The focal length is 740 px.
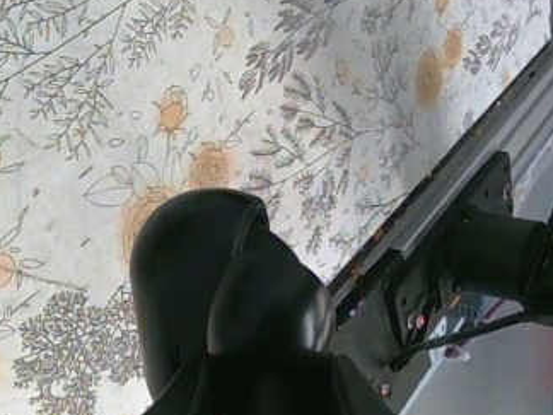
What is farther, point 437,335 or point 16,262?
point 437,335

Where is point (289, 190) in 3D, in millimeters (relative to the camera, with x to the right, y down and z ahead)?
(7, -9, 406)

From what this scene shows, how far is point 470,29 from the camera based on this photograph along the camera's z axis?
55.5cm

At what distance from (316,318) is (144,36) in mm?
216

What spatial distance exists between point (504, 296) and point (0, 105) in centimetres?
39.7

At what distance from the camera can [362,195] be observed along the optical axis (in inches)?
18.40

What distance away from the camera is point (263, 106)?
0.381m

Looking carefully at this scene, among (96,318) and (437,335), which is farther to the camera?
(437,335)

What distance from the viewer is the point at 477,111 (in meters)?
0.585

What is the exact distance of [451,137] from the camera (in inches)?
21.89

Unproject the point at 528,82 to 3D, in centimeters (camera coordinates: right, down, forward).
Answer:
(22.9, -11.2, 67.3)

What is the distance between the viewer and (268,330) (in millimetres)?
124

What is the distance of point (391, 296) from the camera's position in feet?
1.643

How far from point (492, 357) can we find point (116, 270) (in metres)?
0.479

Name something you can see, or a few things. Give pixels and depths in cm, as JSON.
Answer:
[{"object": "black charging case", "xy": [234, 306], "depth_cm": 12.5}]

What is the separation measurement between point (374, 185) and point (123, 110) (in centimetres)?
21.2

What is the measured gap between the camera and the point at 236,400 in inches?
5.11

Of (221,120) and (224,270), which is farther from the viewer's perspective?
(221,120)
